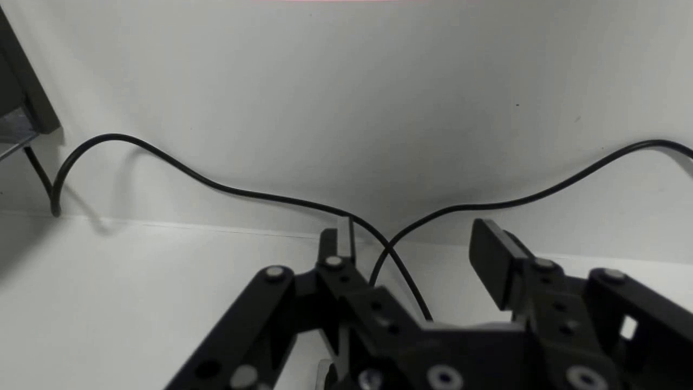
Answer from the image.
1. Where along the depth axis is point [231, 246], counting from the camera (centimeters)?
47.0 centimeters
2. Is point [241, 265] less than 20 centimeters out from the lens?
no
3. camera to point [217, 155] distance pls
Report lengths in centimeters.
41.8 centimeters
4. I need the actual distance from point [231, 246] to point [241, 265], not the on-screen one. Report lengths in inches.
1.4 inches
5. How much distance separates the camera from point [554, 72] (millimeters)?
329 millimeters
